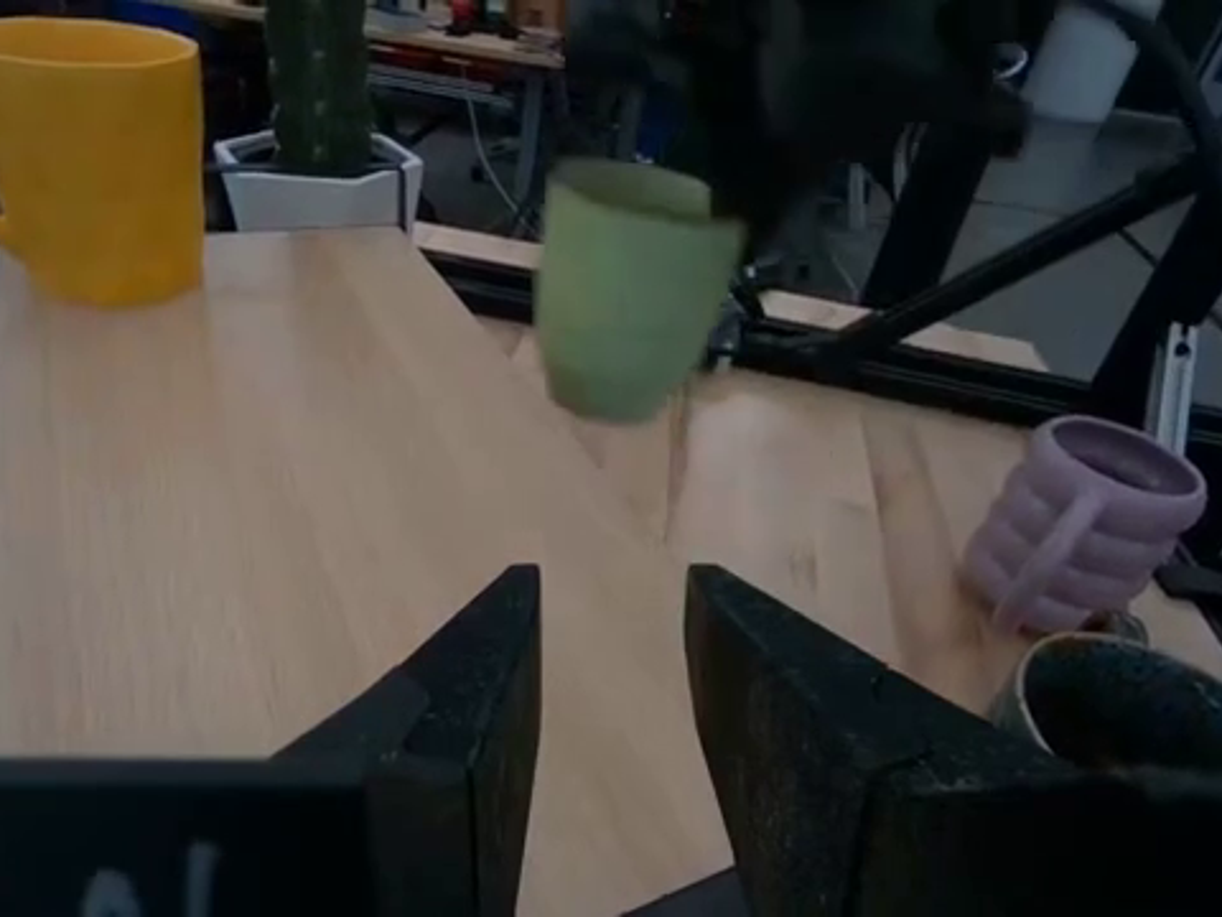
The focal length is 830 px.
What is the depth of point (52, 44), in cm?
33.9
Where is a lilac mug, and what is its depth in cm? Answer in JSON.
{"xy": [1101, 497], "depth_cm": 41.0}
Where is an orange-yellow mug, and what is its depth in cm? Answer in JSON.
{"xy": [72, 90], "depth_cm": 29.5}
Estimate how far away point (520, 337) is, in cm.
68.3
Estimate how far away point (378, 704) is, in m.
0.07
